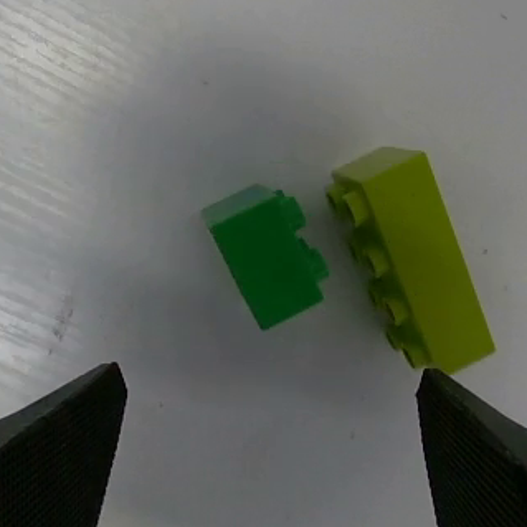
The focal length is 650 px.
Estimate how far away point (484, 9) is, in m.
0.190
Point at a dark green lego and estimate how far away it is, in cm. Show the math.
Pixel: (253, 225)
Edge pixels: (230, 271), (298, 237)
Size in the image = sqrt((298 - 230)**2 + (271 - 237)**2) = 76 px
Real size ~ 2.0 cm
Depth = focal length * real size / size in the image = 650 * 2.0 / 76 = 17.1 cm
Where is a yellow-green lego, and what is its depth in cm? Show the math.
Pixel: (385, 195)
Edge pixels: (368, 155), (458, 368)
Size in the image = sqrt((458 - 368)**2 + (368 - 155)**2) = 231 px
Real size ~ 6.6 cm
Depth = focal length * real size / size in the image = 650 * 6.6 / 231 = 18.6 cm
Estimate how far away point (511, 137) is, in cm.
20.3
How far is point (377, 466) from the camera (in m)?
0.225
